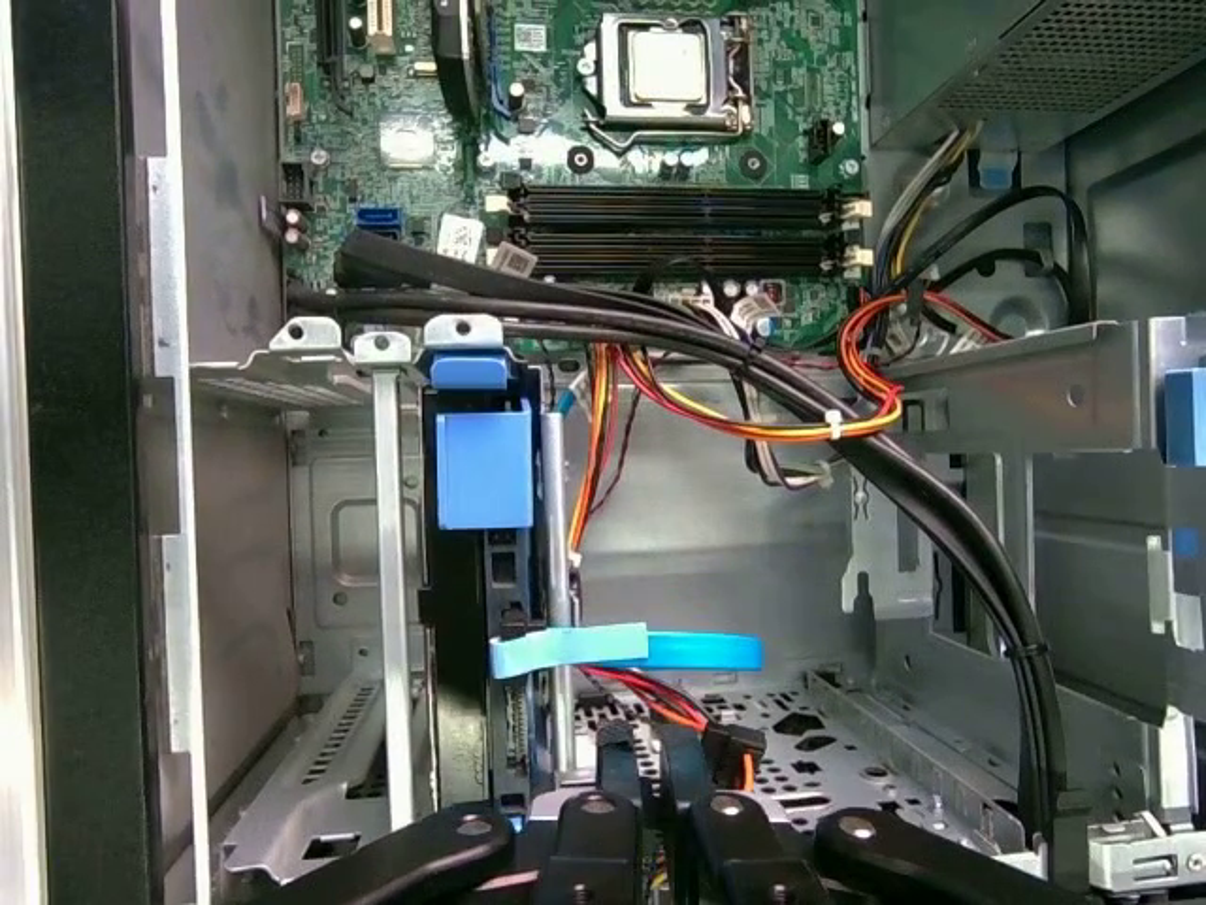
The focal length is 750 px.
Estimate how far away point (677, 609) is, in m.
0.336
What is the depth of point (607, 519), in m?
0.331
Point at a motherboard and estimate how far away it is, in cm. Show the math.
Location: (579, 140)
Edges: (283, 174), (862, 174)
Apparent span = 862 - 283 = 579 px
Physical span ~ 24.4 cm
Distance from the camera = focal length * physical span / apparent span = 750 * 24.4 / 579 = 31.6 cm
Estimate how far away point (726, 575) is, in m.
0.340
